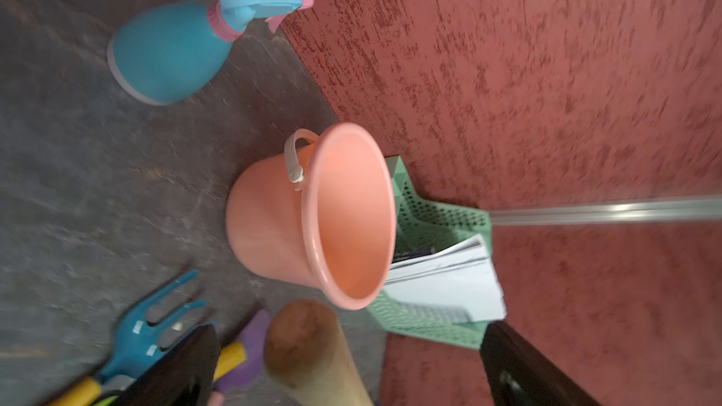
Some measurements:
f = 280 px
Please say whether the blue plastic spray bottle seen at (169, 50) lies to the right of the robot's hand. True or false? False
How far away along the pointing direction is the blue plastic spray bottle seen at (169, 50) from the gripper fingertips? 21.8 centimeters
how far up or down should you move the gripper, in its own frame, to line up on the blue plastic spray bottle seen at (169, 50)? Up by 7.1 centimeters
